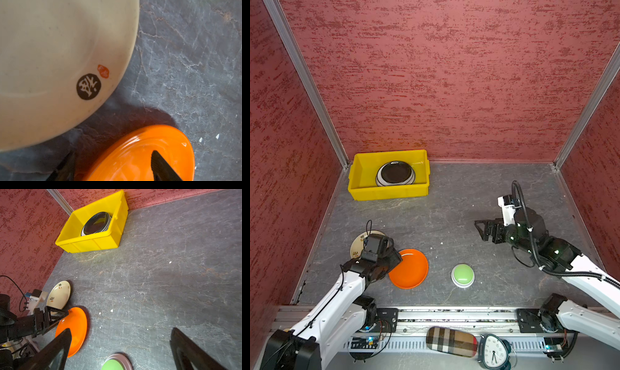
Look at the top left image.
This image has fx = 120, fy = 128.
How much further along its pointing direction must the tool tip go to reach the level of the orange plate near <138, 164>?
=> The orange plate near <138, 164>: 1.1 centimetres.
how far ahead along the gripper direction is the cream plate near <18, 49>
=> Estimated 1.1 centimetres.
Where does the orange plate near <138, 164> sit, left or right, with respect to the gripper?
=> The answer is right.
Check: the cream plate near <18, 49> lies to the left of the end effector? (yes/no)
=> Yes
